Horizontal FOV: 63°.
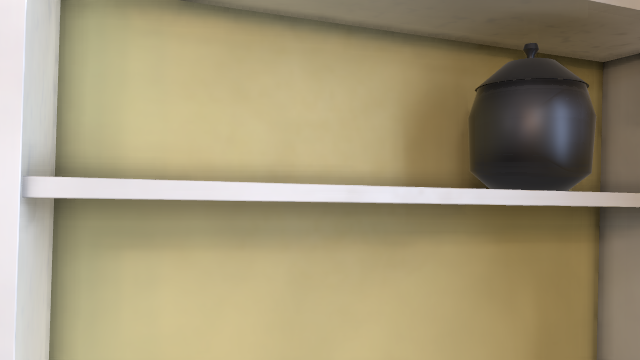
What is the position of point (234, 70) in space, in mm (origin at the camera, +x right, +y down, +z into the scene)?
(-142, -182, 872)

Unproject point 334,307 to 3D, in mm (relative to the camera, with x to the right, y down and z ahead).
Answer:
(26, 227, 936)

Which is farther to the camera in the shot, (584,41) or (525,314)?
(525,314)

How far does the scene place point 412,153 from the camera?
3.254 feet

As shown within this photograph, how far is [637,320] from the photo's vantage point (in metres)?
1.066

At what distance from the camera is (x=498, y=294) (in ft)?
3.485

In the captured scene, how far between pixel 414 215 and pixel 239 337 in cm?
38.7

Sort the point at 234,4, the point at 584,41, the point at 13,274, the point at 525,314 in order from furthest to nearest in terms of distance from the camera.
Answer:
the point at 525,314 > the point at 584,41 > the point at 234,4 > the point at 13,274

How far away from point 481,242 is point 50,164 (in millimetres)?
779

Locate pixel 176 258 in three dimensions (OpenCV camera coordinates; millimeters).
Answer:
(-229, 125, 840)

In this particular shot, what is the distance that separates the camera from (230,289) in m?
0.870

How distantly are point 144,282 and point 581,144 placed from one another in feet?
2.314

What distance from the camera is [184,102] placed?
0.844 m

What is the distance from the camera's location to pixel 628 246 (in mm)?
1090

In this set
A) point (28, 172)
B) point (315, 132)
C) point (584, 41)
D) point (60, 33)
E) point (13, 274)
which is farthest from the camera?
point (584, 41)

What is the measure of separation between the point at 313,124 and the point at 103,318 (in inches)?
18.11

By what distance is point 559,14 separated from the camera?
33.74 inches

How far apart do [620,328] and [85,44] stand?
45.41 inches

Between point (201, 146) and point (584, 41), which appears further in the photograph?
point (584, 41)

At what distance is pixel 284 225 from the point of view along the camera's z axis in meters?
0.903

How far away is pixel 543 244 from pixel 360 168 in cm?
45.1

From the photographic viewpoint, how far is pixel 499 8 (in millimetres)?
836

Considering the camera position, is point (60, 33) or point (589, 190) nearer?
point (60, 33)
